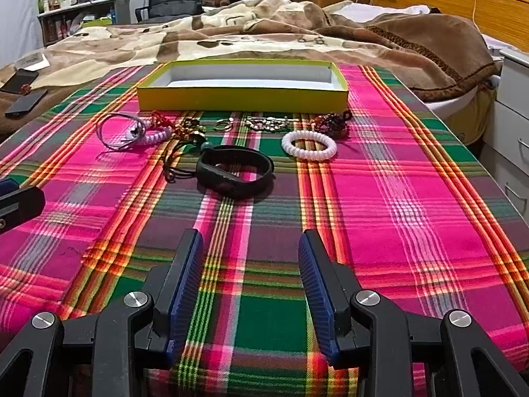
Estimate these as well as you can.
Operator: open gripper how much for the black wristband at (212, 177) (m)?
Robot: My estimate is 0.063 metres.
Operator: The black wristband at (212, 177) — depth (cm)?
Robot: Roughly 25.3 centimetres.
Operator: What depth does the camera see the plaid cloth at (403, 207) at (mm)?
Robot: Looks like 232 millimetres.
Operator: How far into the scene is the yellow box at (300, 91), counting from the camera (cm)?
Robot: About 37.8 centimetres from the camera.
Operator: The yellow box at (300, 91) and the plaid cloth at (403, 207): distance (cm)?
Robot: Best guess: 20.0 centimetres.
